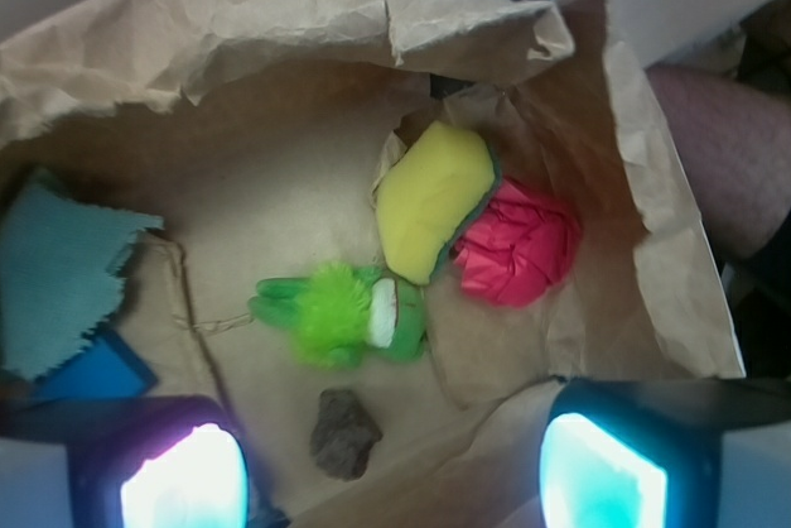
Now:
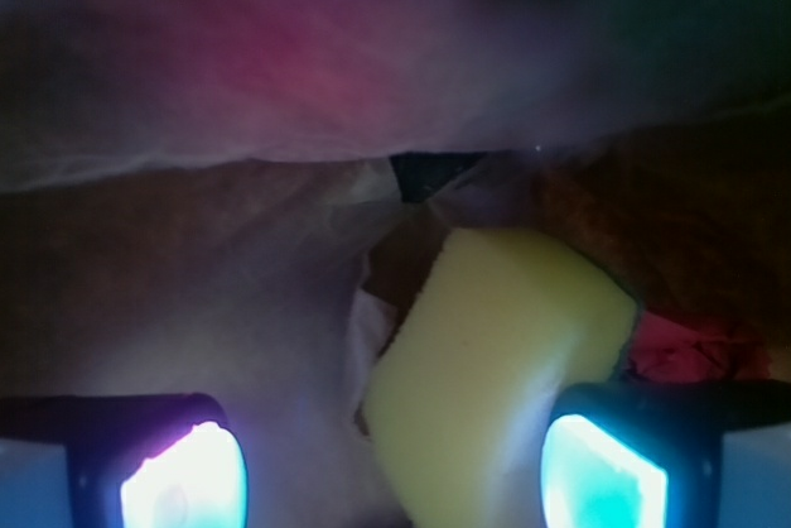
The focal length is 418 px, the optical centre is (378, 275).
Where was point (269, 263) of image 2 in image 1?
[351, 110]
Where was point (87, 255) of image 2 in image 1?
[275, 82]
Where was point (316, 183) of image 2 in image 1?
[385, 74]
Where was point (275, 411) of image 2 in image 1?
[336, 185]
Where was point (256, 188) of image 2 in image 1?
[355, 69]
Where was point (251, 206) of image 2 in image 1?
[350, 78]
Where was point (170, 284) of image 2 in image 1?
[303, 107]
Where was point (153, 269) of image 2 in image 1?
[298, 97]
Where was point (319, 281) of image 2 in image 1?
[374, 127]
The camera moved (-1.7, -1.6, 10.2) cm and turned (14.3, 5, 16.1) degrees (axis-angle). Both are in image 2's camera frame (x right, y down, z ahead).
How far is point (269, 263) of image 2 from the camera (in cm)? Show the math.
In image 1: (351, 110)
Lens distortion: small
Without the rotation = (351, 110) rotated by (-14.3, -5, -16.1) degrees = (288, 237)
Parallax in y = 237 - 263 = -26 px
Pixels from centre = 237 - 275 = -38 px
Depth = (focal length * move down - pixels from centre * move ahead) / parallax = (418 * (-1.6) - (-38) * 10.2) / (-26) = (-668.8 - (-387.6)) / (-26) = -281.2 / (-26) = 10.8 cm
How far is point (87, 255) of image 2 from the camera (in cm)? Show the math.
In image 1: (275, 82)
Lens distortion: too large to triangulate
Depth by eye ≈ 7.7 cm
